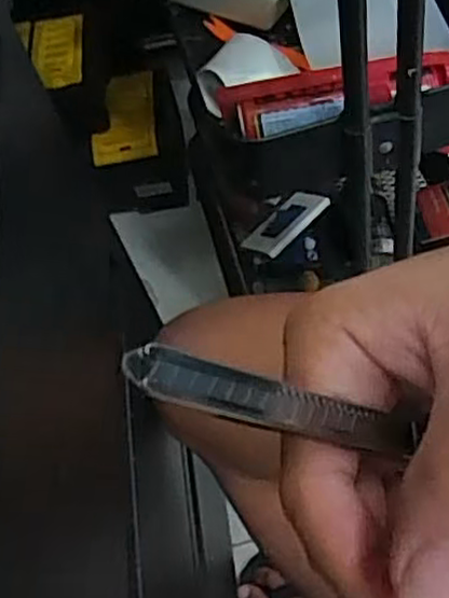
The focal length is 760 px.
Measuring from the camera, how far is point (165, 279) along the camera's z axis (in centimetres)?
121.0

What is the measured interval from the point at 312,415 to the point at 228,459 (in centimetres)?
44.2

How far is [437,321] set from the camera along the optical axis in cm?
19.1

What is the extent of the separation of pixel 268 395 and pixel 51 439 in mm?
569

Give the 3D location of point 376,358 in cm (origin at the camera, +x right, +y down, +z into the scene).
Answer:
(4.0, 1.5, 20.1)

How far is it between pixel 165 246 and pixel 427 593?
42.51 inches

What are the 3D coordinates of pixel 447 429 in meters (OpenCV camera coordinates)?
(0.050, 0.029, 0.172)

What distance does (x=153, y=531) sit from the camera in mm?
749

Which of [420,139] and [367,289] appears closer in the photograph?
[367,289]

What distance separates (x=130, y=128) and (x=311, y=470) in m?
1.029

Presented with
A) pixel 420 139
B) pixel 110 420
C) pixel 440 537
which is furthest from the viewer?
pixel 110 420

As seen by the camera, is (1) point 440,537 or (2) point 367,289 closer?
(1) point 440,537

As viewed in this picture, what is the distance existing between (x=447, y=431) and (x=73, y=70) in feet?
3.278

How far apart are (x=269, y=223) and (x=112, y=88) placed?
37.3 centimetres

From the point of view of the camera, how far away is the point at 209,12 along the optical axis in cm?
84.2

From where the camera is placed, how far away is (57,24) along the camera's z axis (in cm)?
111.5

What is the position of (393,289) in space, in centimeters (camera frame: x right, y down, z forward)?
(4.6, -0.3, 20.4)

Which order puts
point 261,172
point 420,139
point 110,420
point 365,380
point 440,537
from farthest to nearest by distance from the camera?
1. point 261,172
2. point 110,420
3. point 420,139
4. point 365,380
5. point 440,537

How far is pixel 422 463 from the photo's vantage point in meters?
0.171

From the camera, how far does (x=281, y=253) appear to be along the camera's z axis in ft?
3.359

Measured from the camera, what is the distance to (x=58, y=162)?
114.5 centimetres

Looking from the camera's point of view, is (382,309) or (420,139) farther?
(420,139)

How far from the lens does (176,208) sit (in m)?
1.231
